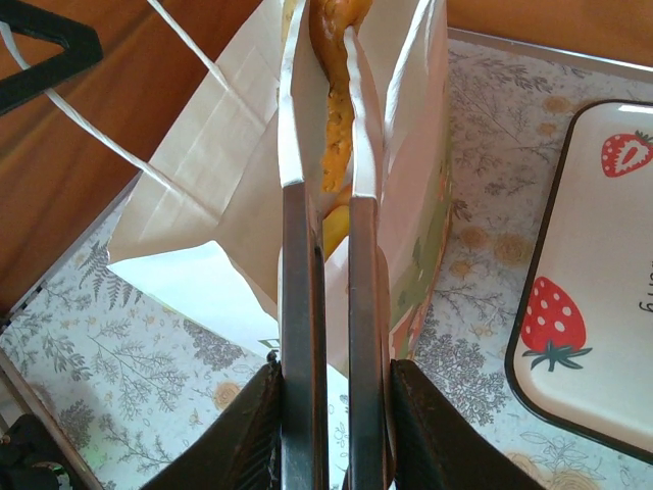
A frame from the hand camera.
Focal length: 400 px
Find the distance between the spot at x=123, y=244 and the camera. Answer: about 7.6 in
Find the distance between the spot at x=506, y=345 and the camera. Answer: about 14.5 in
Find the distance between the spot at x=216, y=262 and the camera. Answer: about 6.9 in
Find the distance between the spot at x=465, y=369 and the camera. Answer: about 14.6 in
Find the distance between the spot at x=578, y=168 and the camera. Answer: about 16.6 in
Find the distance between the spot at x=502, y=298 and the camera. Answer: about 15.3 in
